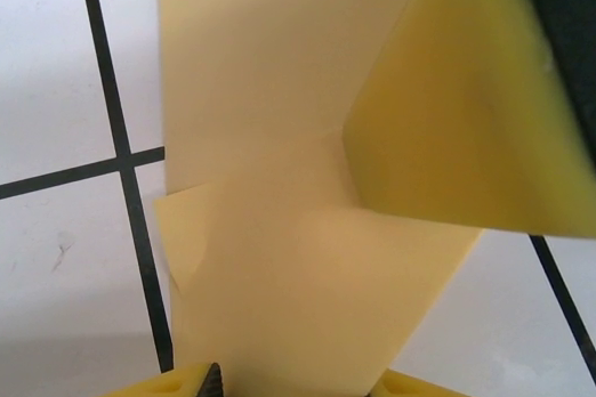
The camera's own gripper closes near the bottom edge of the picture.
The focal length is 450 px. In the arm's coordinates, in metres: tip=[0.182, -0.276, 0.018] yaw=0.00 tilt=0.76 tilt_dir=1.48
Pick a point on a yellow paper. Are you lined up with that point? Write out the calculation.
Yellow paper: at (306, 286)
Going straight down, the gripper lands at: (284, 384)
Gap right in the picture ≈ 0.004 m
Gap up in the picture ≈ 0.020 m
Picture right, in the arm's axes = (cos(yaw), sin(yaw)) = (cos(0.00), sin(0.00)) = (1.000, 0.000)
Picture up, in the arm's axes = (-sin(yaw), cos(yaw)) = (0.000, 1.000)
Move = gap right · picture right + gap up · picture up = 0.004 · (1.000, 0.000) + 0.020 · (0.000, 1.000) = (0.004, 0.020) m
New position = tip + move = (0.182, -0.276) + (0.004, 0.020) = (0.186, -0.256) m
Distance to move = √(0.004² + 0.020²) = 0.02040 m
Lined up (within 0.02 m)? 0.02040 ≥ 0.02, so no
